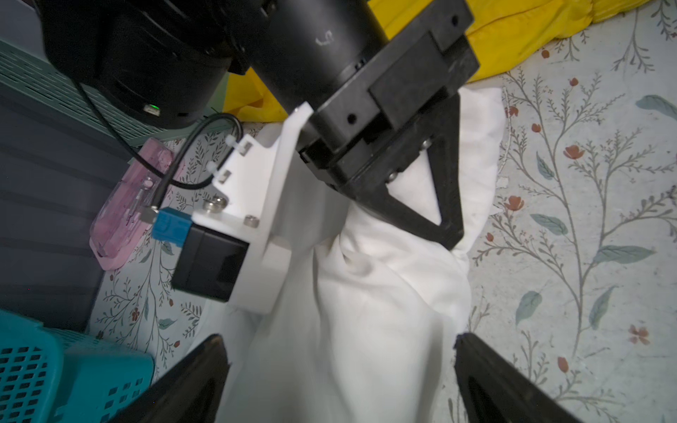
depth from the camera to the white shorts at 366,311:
11.0 cm.
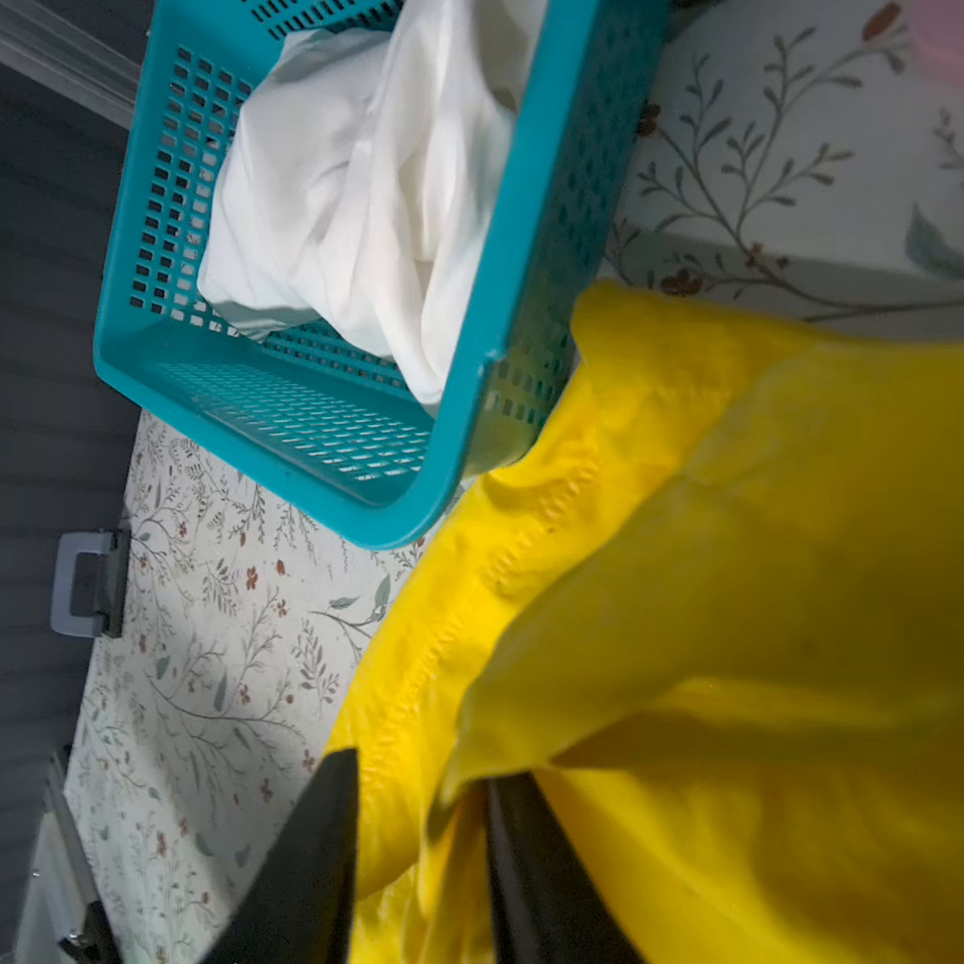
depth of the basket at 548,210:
13.8 cm.
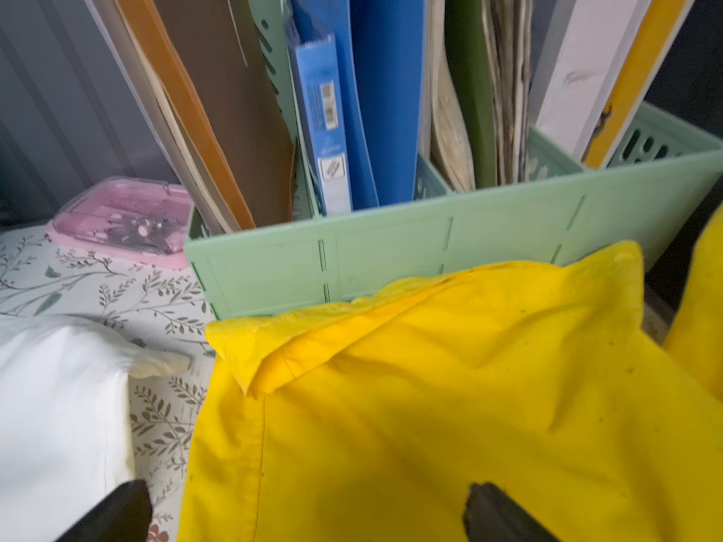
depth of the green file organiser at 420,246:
22.1 cm.
